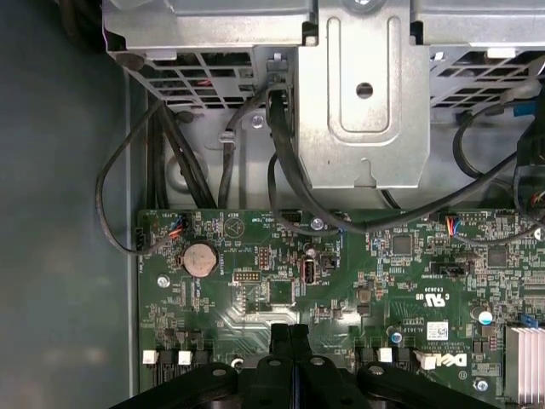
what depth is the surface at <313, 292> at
0.207 meters
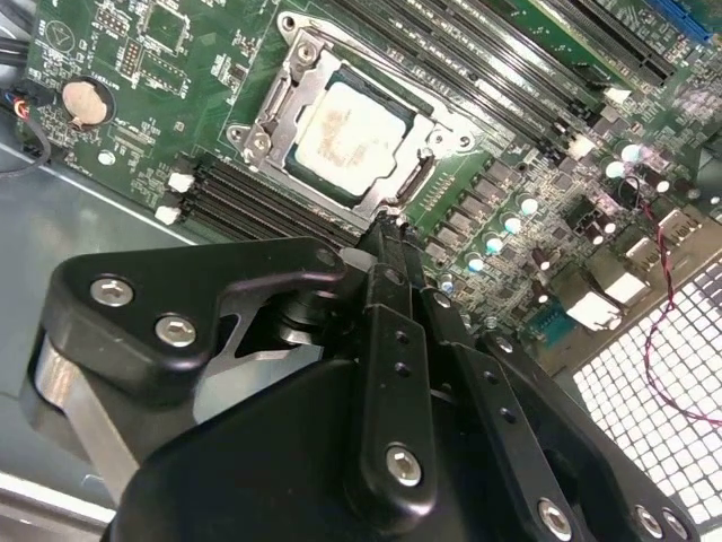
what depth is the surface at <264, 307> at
0.107 meters
